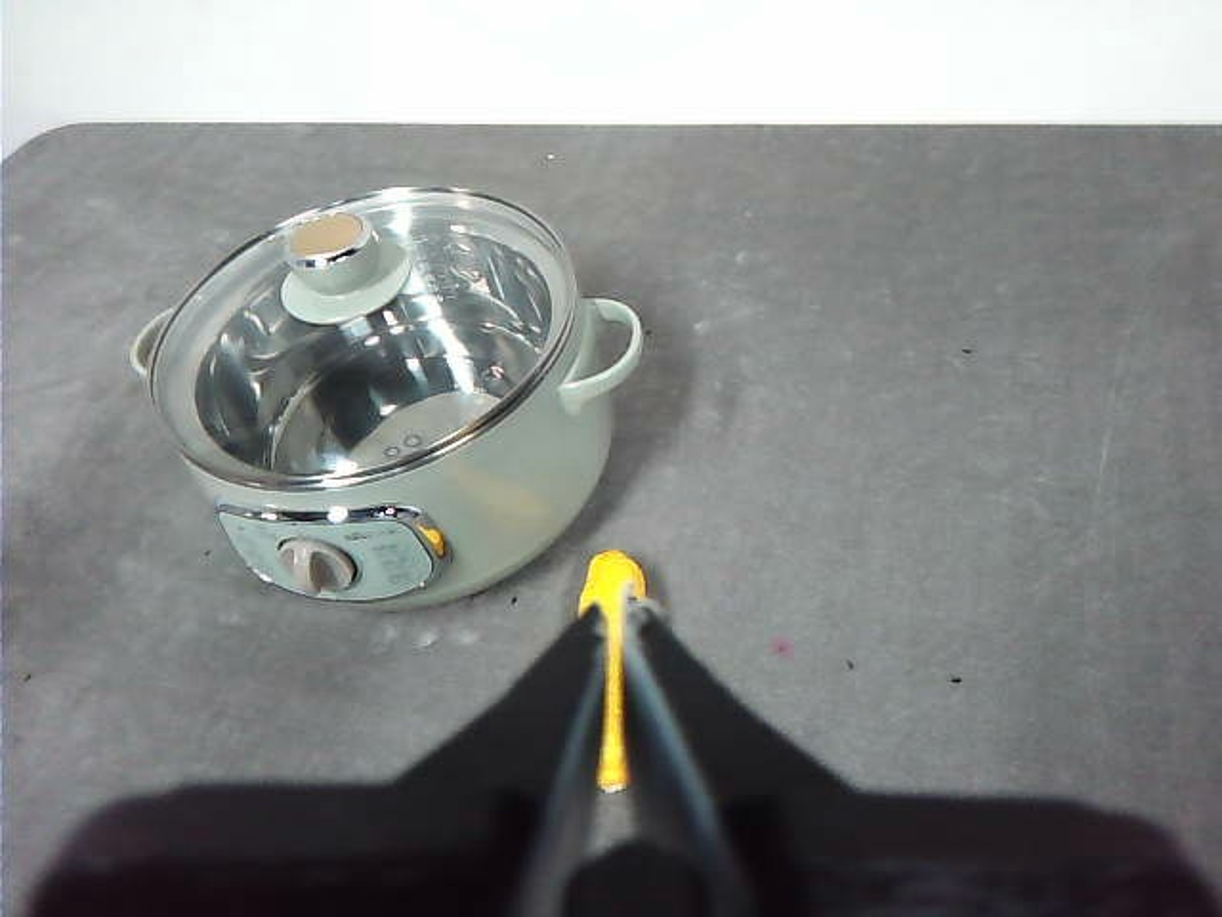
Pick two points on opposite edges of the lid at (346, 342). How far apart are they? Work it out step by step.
Actual span ~ 23.2 cm
Endpoints: (158, 405), (569, 268)
Span in pixels = sqrt((569 - 158)**2 + (405 - 268)**2) = 433 px
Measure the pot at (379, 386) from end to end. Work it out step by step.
Actual span ~ 21.3 cm
Endpoints: (214, 500), (577, 296)
Span in pixels = sqrt((577 - 214)**2 + (500 - 296)**2) = 416 px
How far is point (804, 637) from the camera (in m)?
0.469
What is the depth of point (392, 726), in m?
0.470
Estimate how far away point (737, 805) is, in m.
0.070
